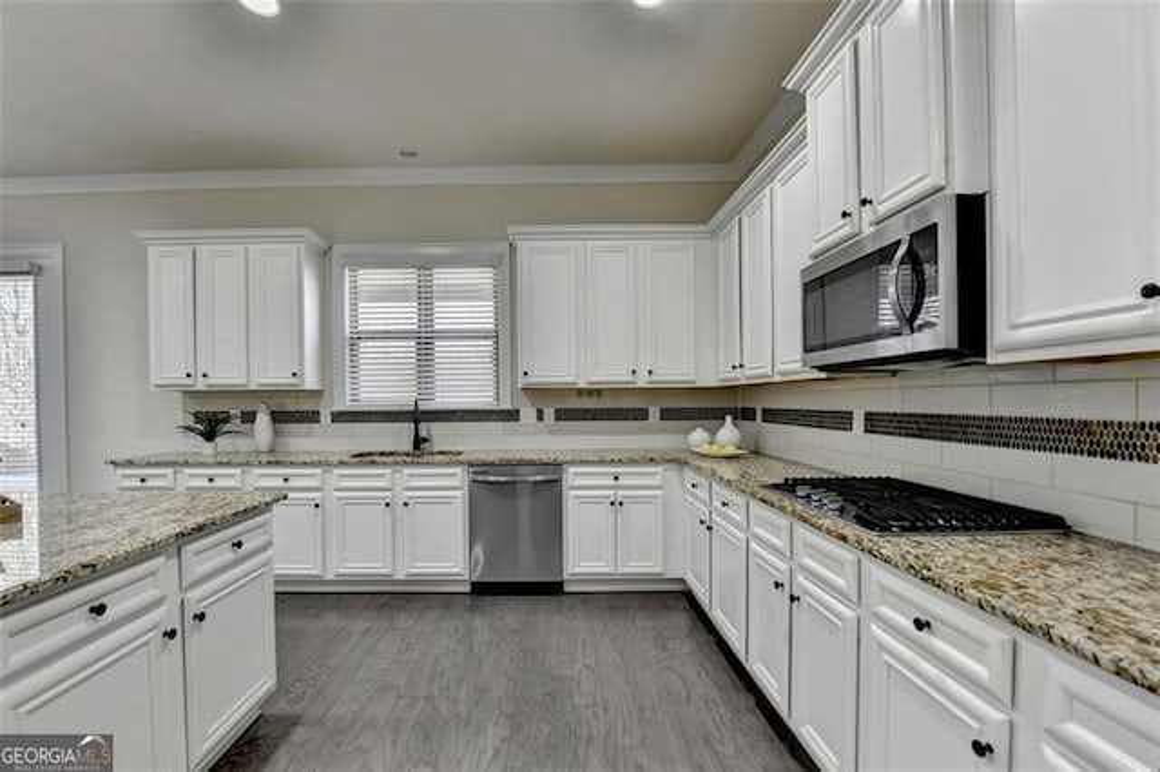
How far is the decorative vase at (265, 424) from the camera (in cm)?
417.2
